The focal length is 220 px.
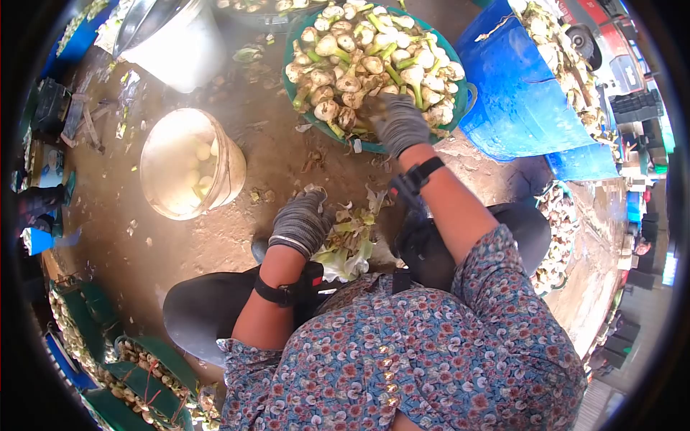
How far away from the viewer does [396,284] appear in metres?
0.37

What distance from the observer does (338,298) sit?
1.221 feet

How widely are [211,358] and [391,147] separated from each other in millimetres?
489

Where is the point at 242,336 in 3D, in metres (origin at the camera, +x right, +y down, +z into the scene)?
(-0.156, 0.195, 0.251)

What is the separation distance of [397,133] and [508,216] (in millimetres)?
271

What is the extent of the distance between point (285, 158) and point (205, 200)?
30.9 centimetres

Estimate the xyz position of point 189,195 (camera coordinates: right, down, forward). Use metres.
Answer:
(-0.475, -0.022, 0.530)

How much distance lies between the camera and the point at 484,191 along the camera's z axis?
0.77m

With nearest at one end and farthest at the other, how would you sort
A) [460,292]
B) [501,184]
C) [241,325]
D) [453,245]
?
[241,325], [460,292], [453,245], [501,184]

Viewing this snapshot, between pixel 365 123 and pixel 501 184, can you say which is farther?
pixel 501 184

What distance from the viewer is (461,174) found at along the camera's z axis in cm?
74.9

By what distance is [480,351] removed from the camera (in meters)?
0.16

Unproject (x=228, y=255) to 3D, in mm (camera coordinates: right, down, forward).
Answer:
(-405, 177, 652)

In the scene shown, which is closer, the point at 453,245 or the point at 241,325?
the point at 241,325

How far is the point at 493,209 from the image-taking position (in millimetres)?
373

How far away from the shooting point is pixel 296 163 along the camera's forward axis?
2.184ft

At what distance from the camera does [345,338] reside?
21.6 centimetres

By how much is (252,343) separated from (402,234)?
481 mm

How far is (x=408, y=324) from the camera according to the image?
213mm

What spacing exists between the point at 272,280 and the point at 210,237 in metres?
0.52

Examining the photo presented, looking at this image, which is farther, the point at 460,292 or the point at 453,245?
the point at 453,245

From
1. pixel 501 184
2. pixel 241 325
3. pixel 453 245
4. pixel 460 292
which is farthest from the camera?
pixel 501 184

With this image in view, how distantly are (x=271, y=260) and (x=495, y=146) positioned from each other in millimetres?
801
